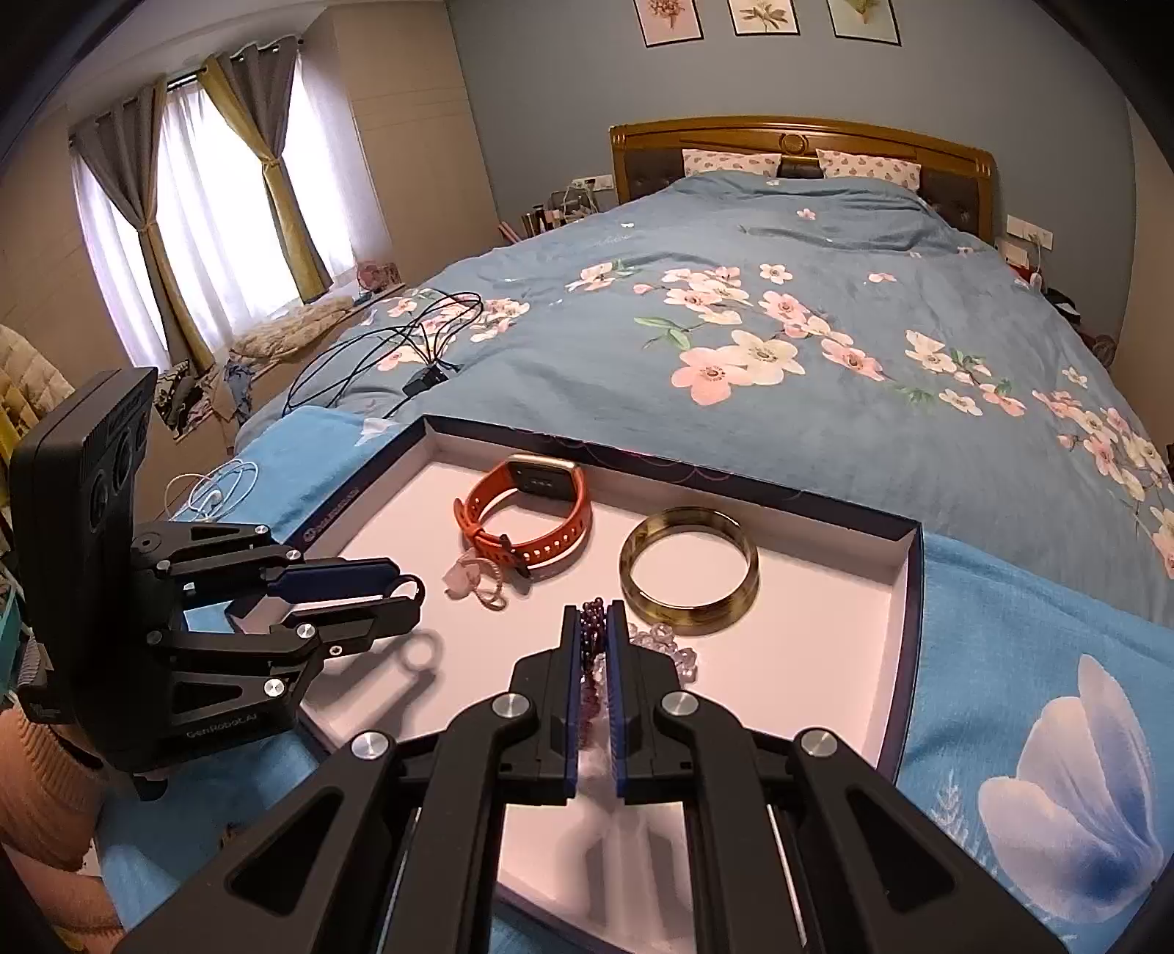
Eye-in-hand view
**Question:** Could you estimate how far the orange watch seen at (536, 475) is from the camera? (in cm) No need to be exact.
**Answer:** 24 cm

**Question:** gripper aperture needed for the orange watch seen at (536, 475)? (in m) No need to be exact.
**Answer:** 0.07 m

